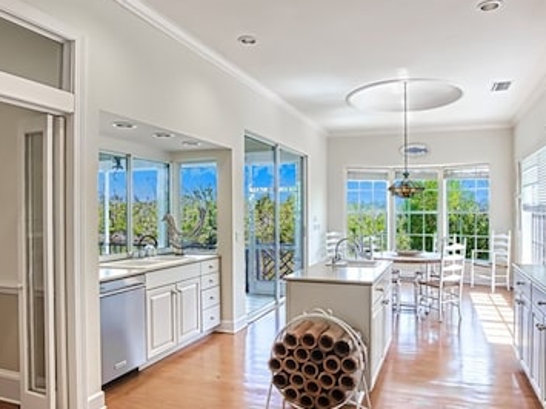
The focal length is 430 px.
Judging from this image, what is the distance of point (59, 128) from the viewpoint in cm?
286

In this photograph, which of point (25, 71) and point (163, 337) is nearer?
point (25, 71)

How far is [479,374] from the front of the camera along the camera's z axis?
3430mm

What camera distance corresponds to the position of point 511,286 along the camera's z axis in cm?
664

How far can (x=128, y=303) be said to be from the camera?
3465 millimetres

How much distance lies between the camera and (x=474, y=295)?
6.56 metres

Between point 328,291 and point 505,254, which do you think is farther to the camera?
point 505,254

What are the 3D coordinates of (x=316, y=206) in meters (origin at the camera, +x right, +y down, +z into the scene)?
(0.79, 0.05, 7.47)

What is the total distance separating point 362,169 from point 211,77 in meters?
4.54

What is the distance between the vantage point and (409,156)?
779 centimetres

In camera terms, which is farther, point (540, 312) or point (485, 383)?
point (485, 383)

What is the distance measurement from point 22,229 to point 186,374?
173cm

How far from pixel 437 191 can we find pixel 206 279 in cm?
504

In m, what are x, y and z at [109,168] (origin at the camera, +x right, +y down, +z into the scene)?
(-1.66, -0.36, 4.59)

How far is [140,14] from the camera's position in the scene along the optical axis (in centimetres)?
343

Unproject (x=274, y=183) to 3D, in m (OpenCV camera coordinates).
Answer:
(0.05, -0.27, 5.83)

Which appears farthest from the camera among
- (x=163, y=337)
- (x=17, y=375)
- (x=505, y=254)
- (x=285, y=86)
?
(x=505, y=254)

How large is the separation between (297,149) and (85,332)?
443 centimetres

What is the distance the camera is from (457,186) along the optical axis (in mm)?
7603

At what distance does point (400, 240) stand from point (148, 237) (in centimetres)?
494

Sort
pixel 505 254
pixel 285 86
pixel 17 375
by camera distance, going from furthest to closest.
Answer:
pixel 505 254
pixel 285 86
pixel 17 375

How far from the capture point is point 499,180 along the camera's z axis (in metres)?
7.20

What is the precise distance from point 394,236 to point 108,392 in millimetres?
5973
